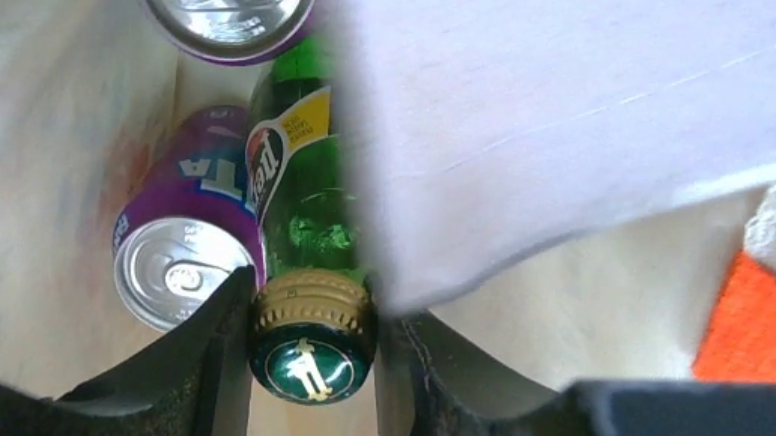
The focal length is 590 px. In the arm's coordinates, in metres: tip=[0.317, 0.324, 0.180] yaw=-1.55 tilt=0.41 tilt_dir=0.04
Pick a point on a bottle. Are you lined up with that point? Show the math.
Bottle: pixel (313, 331)
Spot straight below the gripper: (313, 268)
Gap right in the picture ≈ 0.001 m
Gap up in the picture ≈ 0.006 m, ignoring height (the point only appears below the landing spot because of the viewpoint)
Picture right, in the arm's axes = (cos(yaw), sin(yaw)) = (cos(-1.55), sin(-1.55)) = (0.021, -1.000)
Picture up, in the arm's axes = (-sin(yaw), cos(yaw)) = (1.000, 0.021)
Move = gap right · picture right + gap up · picture up = 0.001 · (0.021, -1.000) + 0.006 · (1.000, 0.021) = (0.006, -0.001) m
Target = tip + move = (0.317, 0.324) + (0.006, -0.001) = (0.323, 0.323) m
Distance to move = √(0.006² + (-0.001)²) = 0.006 m
Lined up (within 0.02 m)? 0.006 < 0.02, so yes
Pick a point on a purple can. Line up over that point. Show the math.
Purple can: pixel (185, 232)
Spot straight below the gripper: (313, 268)
Gap right in the picture ≈ -0.046 m
Gap up in the picture ≈ -0.023 m, ignoring height (the point only appears above the landing spot because of the viewpoint)
Picture right, in the arm's axes = (cos(yaw), sin(yaw)) = (cos(-1.55), sin(-1.55)) = (0.021, -1.000)
Picture up, in the arm's axes = (-sin(yaw), cos(yaw)) = (1.000, 0.021)
Move = gap right · picture right + gap up · picture up = -0.046 · (0.021, -1.000) + (-0.023) · (1.000, 0.021) = (-0.024, 0.046) m
Target = tip + move = (0.317, 0.324) + (-0.024, 0.046) = (0.293, 0.370) m
Distance to move = √((-0.024)² + 0.046²) = 0.052 m
Already lined up (within 0.02 m)? 0.052 ≥ 0.02, so no
